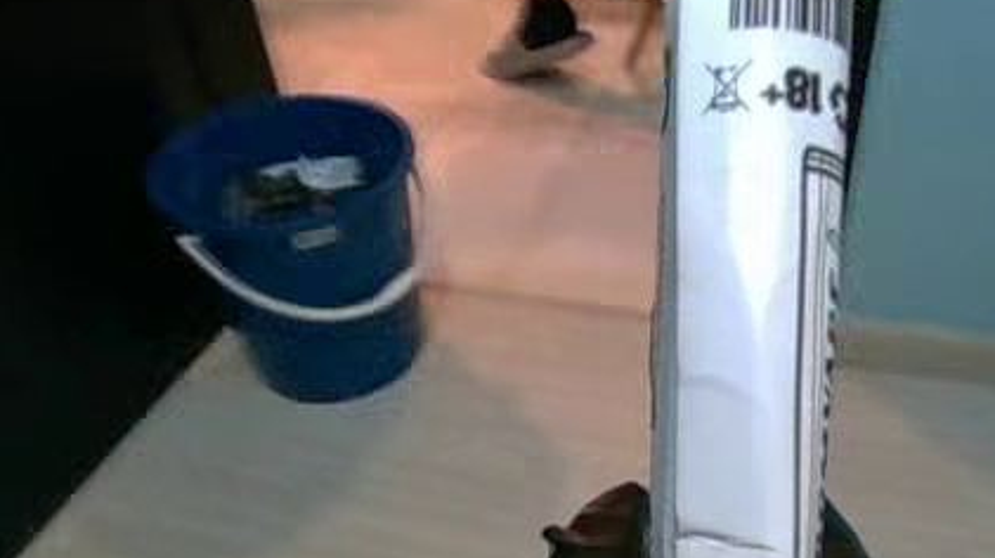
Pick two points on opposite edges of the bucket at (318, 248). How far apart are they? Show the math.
Physical size ≈ 23.8 cm
Opposite edges: (191, 255), (413, 244)
Size in pixels = √((413 − 191)² + (255 − 244)²) = 222 px
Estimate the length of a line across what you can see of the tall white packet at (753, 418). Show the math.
Physical size ≈ 1.2 cm
Opposite edges: (656, 416), (827, 420)
Size in pixels = √((827 − 656)² + (420 − 416)²) = 171 px
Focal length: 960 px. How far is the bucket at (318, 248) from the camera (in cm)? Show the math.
Depth = focal length × physical size / size in pixels = 960 × 23.8 / 222 = 102.9 cm
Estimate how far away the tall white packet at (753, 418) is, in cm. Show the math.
Depth = focal length × physical size / size in pixels = 960 × 1.2 / 171 = 6.7 cm
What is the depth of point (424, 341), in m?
1.270
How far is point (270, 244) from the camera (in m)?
0.986
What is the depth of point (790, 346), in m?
0.067
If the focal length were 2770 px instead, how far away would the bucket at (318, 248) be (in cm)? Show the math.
Depth = focal length × physical size / size in pixels = 2770 × 23.8 / 222 = 297.0 cm
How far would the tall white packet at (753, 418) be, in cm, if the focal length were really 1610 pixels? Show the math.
Depth = focal length × physical size / size in pixels = 1610 × 1.2 / 171 = 11.3 cm
